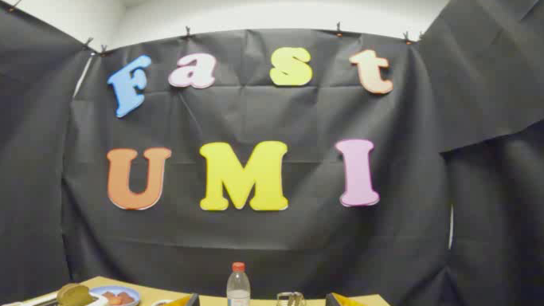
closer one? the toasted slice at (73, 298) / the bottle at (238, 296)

It looks like the toasted slice is nearer.

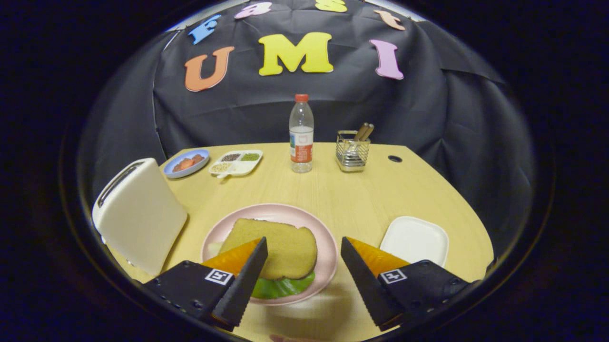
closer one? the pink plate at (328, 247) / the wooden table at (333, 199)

It looks like the pink plate is nearer.

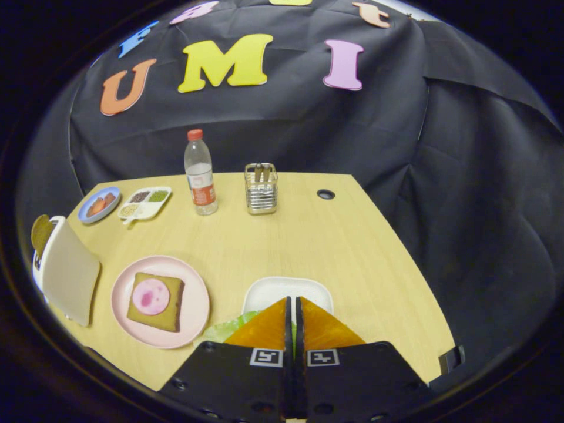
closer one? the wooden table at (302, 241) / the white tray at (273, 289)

It looks like the white tray is nearer.

